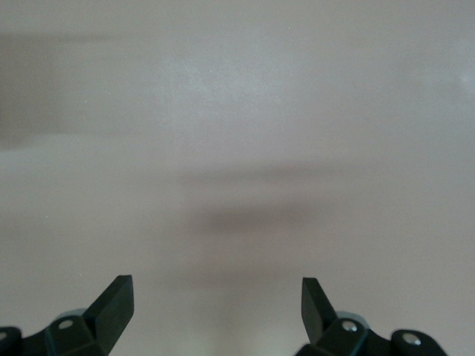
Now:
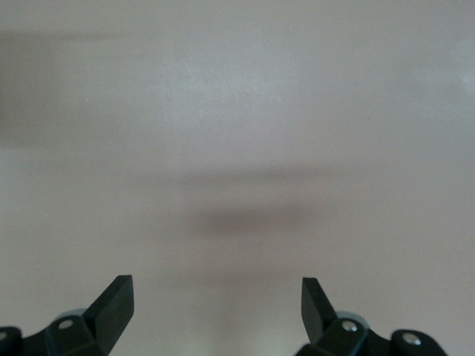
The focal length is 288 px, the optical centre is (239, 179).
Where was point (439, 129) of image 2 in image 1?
[438, 128]
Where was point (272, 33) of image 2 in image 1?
[270, 33]
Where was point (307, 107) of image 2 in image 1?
[306, 108]
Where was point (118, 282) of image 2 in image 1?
on the gripper
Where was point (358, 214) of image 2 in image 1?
[357, 214]
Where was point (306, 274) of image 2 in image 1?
[306, 273]
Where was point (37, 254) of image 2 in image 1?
[38, 254]
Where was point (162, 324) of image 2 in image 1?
[162, 324]
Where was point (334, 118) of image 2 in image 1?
[333, 118]
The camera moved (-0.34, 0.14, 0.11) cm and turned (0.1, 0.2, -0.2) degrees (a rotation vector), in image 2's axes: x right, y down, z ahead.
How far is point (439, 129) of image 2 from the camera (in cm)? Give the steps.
Match in image 1: (438, 128)
Lens distortion: small
With the camera's turn undone = (438, 128) rotated by (-0.1, -0.2, 0.2) degrees = (437, 129)
Parallax in x = 437 - 439 = -2 px, too small to triangulate
Estimated depth ≈ 54.8 cm
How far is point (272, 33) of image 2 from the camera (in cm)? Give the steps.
Match in image 1: (270, 33)
Lens distortion: small
With the camera's turn undone = (270, 33) rotated by (-0.1, -0.2, 0.2) degrees = (269, 34)
Parallax in x = 269 - 272 = -3 px, too small to triangulate
Estimated depth ≈ 51.5 cm
